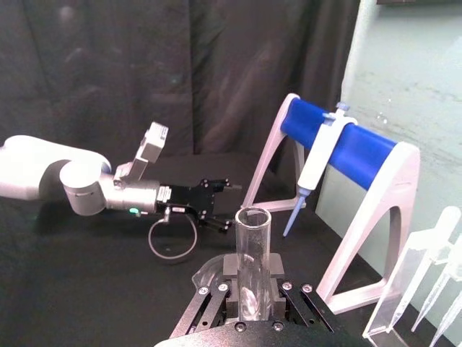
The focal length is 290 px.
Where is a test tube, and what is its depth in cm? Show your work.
Location: (253, 220)
Edges: (237, 263), (268, 263)
Apparent size = 268 - 237 = 31 px
Actual size: about 1.5 cm
Depth = focal length * actual size / apparent size = 290 * 1.5 / 31 = 14.0 cm
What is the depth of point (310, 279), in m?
0.510
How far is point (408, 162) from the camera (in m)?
0.334
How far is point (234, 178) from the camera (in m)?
0.817
